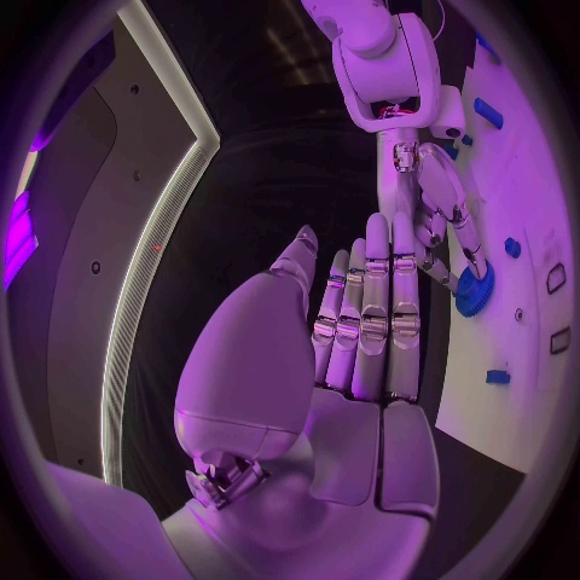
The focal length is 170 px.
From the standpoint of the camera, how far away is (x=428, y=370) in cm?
23.4

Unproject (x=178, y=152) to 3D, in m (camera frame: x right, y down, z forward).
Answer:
(-0.982, -0.960, 1.008)

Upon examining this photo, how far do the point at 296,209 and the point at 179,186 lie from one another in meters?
1.05

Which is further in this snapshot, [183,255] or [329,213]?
[183,255]

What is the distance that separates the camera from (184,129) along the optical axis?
3.353 ft

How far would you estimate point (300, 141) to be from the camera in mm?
852

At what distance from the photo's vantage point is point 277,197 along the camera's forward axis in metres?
0.75

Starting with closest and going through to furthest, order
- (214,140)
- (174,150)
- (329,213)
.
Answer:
1. (329,213)
2. (174,150)
3. (214,140)

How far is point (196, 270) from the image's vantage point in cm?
78.2

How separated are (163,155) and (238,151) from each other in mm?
677

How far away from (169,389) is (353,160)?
131.6 cm

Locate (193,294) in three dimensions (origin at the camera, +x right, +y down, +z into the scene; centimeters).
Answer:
(-49.6, 0.9, 74.0)

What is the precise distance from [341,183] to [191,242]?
2.863 ft

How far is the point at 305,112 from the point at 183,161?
104.2cm

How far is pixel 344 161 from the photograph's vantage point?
712mm

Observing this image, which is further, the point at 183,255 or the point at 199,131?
the point at 199,131

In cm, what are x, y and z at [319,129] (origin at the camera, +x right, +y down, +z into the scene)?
(17.5, -83.4, 84.9)

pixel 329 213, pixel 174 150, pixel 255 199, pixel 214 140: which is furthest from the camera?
pixel 214 140

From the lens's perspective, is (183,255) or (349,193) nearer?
(349,193)

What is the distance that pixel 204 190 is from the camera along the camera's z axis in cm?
100.1

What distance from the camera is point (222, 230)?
0.80 meters

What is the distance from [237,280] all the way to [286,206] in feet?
1.17

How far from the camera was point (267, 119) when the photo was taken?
103.9 cm
